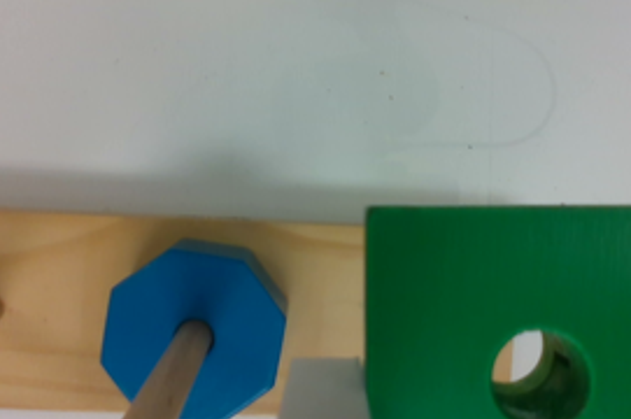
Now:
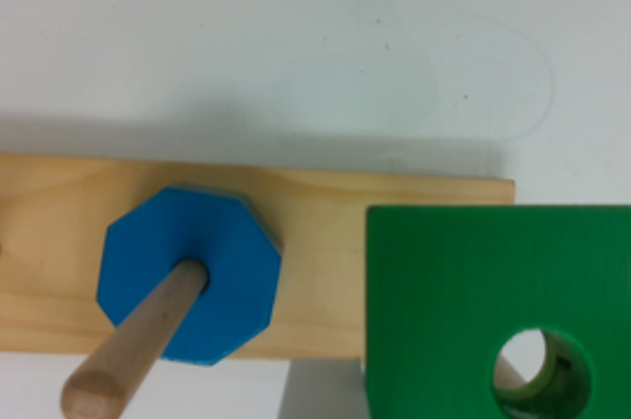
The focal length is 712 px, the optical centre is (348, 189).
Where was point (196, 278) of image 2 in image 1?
[201, 342]
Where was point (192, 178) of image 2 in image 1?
[195, 233]
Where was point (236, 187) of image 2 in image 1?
[240, 242]
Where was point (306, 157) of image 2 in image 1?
[309, 208]
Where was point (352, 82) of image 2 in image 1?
[355, 134]
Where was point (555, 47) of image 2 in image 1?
[557, 98]
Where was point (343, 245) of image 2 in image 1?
[347, 299]
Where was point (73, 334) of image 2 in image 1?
[77, 391]
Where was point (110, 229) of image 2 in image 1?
[115, 290]
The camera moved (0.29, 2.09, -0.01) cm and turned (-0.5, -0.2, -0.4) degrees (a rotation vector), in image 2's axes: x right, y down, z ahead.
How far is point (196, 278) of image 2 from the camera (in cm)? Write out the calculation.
Same point in image 1: (201, 342)
Lens distortion: small
Without the rotation = (201, 342) rotated by (0.5, 0.2, 0.4) degrees = (203, 334)
Disparity in y = 334 - 278 = 56 px
Pixels from centre = 334 - 189 = 145 px
Depth = (focal length * move down - pixels from centre * move ahead) / disparity = (712 * 2.09 - 145 * (-0.01)) / 56 = (1488.08 - (-1.45)) / 56 = 1489.53 / 56 = 26.6 cm
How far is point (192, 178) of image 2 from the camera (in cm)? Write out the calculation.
Same point in image 1: (195, 233)
Lens distortion: small
Without the rotation = (195, 233) rotated by (0.5, 0.2, 0.4) degrees = (197, 226)
Disparity in y = 226 - 178 = 48 px
Pixels from centre = 226 - 189 = 37 px
Depth = (focal length * move down - pixels from centre * move ahead) / disparity = (712 * 2.09 - 37 * (-0.01)) / 48 = (1488.08 - (-0.37)) / 48 = 1488.45 / 48 = 31.0 cm
